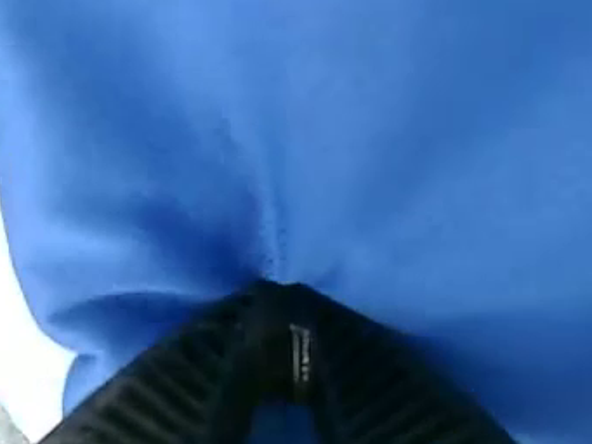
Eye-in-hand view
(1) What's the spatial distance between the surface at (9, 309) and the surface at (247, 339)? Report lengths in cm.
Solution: Somewhere around 4.8 centimetres.
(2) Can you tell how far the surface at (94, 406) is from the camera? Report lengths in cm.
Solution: Somewhere near 10.0 centimetres.
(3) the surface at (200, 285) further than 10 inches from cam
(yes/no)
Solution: no
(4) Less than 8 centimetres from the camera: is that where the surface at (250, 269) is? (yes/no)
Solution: no
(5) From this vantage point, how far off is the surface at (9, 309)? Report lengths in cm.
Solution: About 13.9 centimetres from the camera.
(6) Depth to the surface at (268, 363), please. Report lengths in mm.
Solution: Roughly 122 millimetres.
